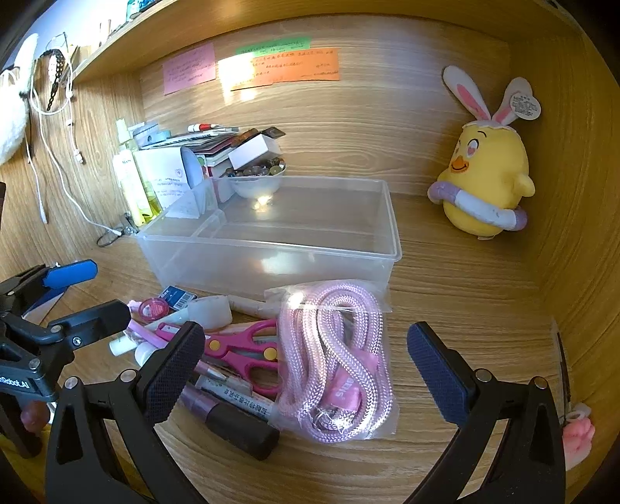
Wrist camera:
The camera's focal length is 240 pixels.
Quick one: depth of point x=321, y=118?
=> 37.3 cm
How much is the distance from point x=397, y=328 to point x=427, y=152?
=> 32.7 cm
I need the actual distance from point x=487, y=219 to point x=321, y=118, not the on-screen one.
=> 31.4 cm
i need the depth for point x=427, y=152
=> 35.8 cm
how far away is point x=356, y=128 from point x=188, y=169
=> 29.2 cm
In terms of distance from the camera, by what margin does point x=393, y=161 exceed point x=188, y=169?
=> 5.4 cm
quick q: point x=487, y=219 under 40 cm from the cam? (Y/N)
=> Y
